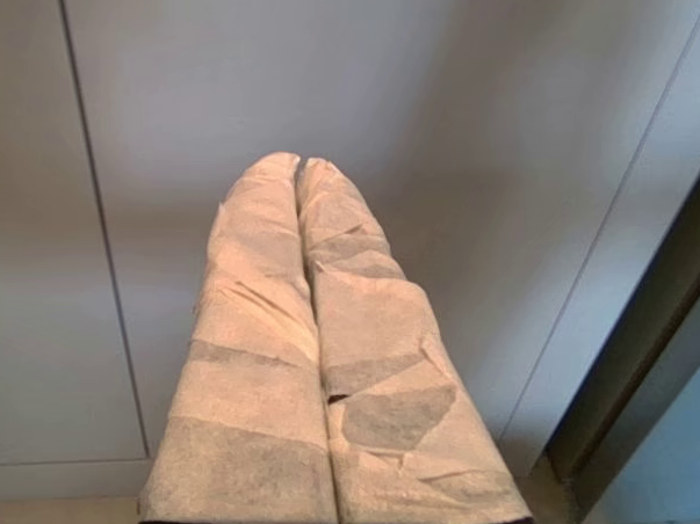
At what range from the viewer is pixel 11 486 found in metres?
0.919

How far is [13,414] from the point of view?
0.797m

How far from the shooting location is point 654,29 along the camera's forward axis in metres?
0.577

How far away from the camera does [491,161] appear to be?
64.5cm

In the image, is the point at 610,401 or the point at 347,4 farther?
the point at 610,401

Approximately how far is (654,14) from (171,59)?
1.132ft

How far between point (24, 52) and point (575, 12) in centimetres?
38.3

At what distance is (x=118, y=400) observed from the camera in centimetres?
81.5

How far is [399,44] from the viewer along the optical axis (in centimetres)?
53.8

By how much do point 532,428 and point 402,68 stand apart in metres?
0.622

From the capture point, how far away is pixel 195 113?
54.5cm

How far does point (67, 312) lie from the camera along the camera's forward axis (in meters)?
0.686

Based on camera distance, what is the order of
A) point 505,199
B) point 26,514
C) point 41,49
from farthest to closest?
point 26,514 → point 505,199 → point 41,49

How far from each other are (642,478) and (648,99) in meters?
0.534

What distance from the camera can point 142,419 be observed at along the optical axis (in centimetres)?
84.8

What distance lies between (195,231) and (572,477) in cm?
67.5

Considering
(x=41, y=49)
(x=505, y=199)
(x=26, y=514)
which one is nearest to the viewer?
(x=41, y=49)

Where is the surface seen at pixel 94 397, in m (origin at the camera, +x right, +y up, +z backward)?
(-0.280, -0.149, -0.799)

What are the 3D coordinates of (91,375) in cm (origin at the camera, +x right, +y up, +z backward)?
(-27.4, -12.0, -76.8)

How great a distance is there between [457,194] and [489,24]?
16.4 cm

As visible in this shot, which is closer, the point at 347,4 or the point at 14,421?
the point at 347,4

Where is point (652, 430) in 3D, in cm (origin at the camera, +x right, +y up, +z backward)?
(32.1, -18.2, -88.4)

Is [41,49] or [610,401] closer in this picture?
[41,49]
